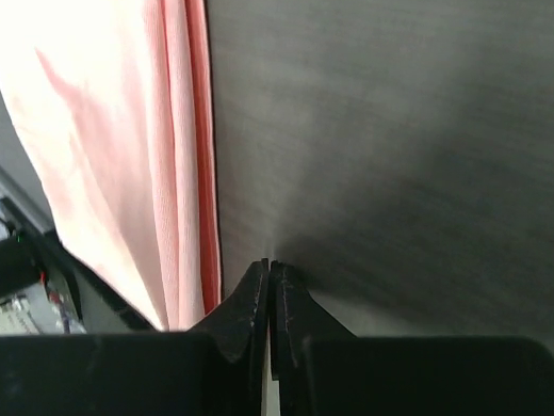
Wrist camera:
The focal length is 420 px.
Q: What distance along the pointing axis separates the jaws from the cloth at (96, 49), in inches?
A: 3.7 in ahead.
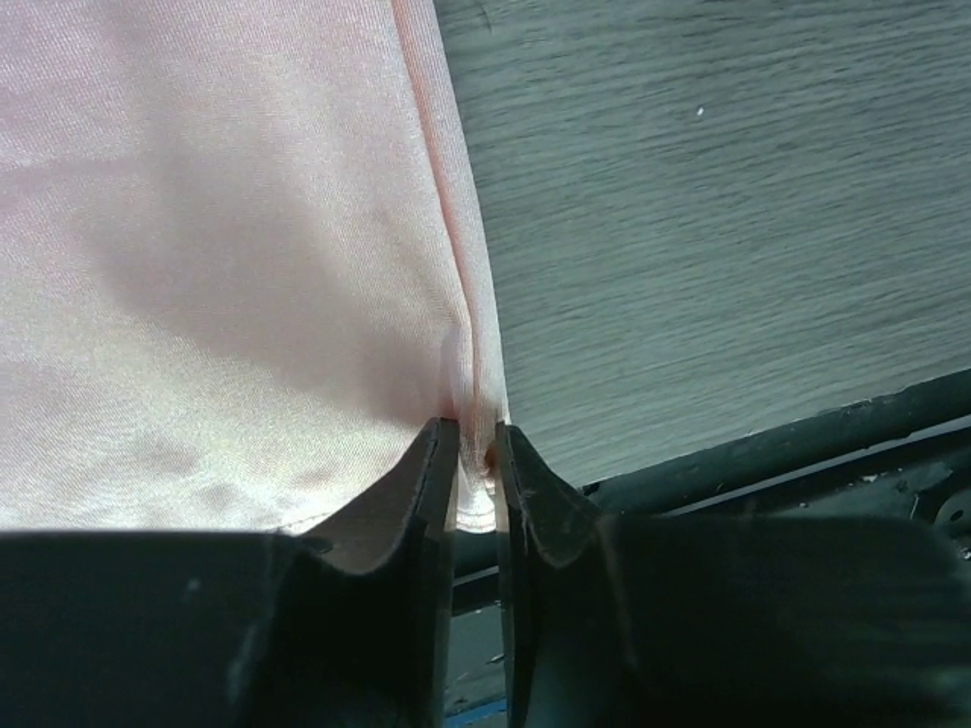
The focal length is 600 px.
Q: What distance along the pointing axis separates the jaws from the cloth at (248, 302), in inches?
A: 0.6 in ahead.
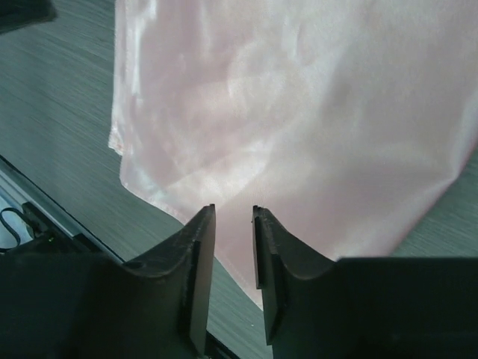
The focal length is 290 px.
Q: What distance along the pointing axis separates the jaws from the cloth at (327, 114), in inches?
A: 2.1 in ahead.
